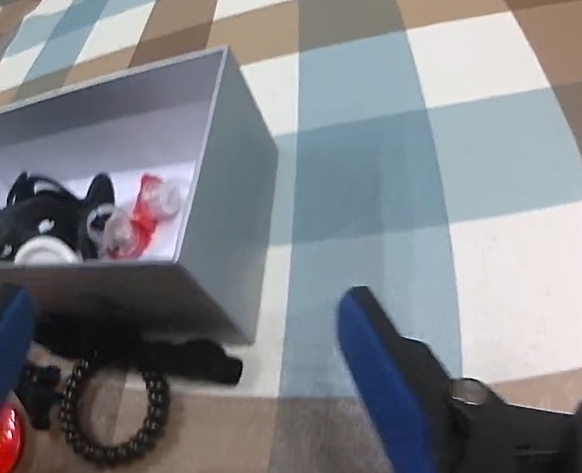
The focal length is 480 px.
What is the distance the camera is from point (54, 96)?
0.206 meters

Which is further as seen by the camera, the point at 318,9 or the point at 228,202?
the point at 318,9

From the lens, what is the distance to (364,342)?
10.3 cm

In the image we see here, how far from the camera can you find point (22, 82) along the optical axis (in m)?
0.368

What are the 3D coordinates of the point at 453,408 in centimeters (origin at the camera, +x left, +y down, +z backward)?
(-3.0, 3.1, -8.0)

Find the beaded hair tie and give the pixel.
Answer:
(117, 415)

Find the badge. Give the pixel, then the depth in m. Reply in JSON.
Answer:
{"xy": [3, 443], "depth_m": 0.171}

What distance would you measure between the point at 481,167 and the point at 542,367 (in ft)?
0.286

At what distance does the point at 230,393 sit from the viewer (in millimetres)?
174

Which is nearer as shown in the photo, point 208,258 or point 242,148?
point 208,258

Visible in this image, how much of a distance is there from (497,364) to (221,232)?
0.345 feet

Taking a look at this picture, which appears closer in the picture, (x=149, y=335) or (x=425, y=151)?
(x=149, y=335)

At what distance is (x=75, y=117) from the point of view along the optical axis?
0.712ft

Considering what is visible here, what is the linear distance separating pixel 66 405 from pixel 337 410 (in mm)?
110

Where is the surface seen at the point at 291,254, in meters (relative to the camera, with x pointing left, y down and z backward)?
(0.000, 0.007, -0.200)

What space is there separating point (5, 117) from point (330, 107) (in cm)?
17.2

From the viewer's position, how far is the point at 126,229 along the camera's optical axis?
211 mm

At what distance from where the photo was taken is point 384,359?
0.094 meters

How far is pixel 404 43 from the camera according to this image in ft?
0.811
